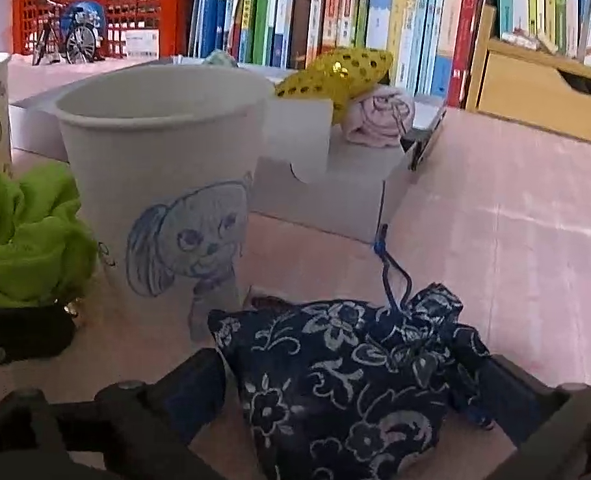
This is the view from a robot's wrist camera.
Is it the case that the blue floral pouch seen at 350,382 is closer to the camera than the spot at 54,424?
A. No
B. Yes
A
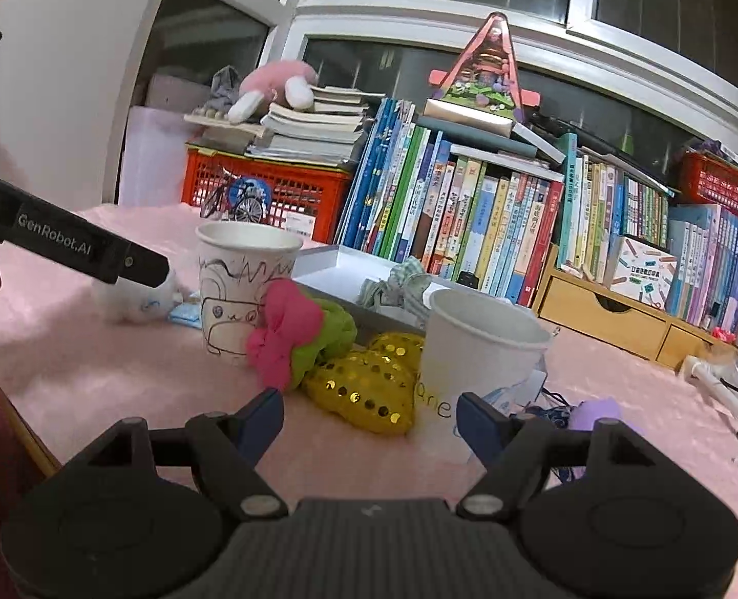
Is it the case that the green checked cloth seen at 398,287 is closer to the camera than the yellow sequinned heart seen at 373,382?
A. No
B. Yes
A
